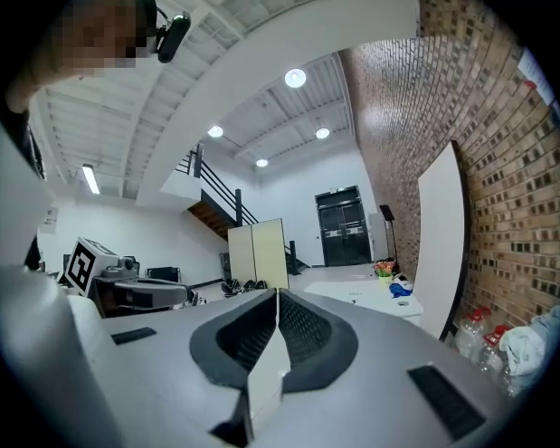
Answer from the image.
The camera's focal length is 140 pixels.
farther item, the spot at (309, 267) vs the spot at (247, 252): The spot at (309, 267)
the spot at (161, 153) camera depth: 1.41 m
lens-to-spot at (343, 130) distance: 5.54 m
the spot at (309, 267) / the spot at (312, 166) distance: 4.88 m
